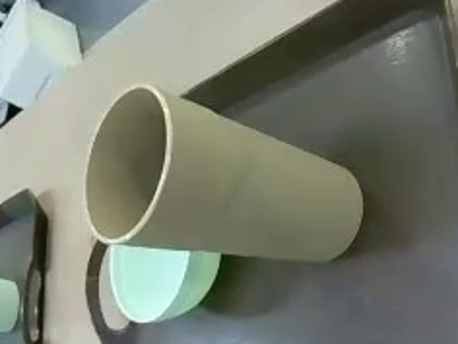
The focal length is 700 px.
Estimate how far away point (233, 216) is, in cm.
36.7
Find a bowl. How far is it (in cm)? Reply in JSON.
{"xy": [162, 284], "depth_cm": 52.6}
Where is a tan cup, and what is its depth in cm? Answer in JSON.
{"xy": [183, 177], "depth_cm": 33.9}
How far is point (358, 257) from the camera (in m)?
0.440
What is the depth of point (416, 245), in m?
0.405
